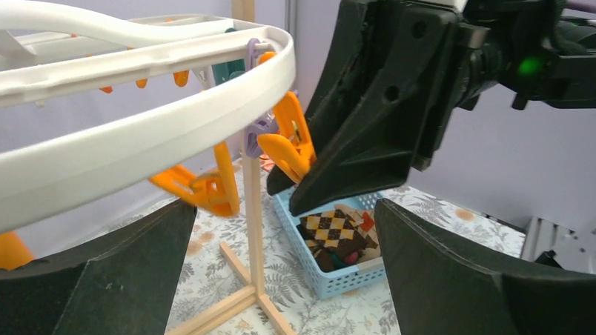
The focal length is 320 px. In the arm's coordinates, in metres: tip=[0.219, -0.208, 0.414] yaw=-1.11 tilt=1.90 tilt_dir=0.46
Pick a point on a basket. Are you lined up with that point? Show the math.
Basket: pixel (345, 279)
Spot straight below the gripper: (284, 203)
Gap right in the picture ≈ 0.097 m
Gap up in the picture ≈ 0.239 m (as if seen from straight overhead; perspective puts the point's pixel below the landing spot)
Picture right, in the arm's axes = (cos(yaw), sin(yaw)) = (cos(-1.11), sin(-1.11)) = (0.445, -0.896)
Picture up, in the arm's axes = (-sin(yaw), cos(yaw)) = (0.896, 0.445)
Move = gap right × picture right + gap up × picture up = 0.097 × (0.445, -0.896) + 0.239 × (0.896, 0.445) = (0.257, 0.019) m
New position = tip + move = (0.219, -0.208) + (0.257, 0.019) = (0.476, -0.189) m
Length of the move = √(0.257² + 0.019²) = 0.258 m
Lined up (within 0.02 m)? 0.258 ≥ 0.02, so no
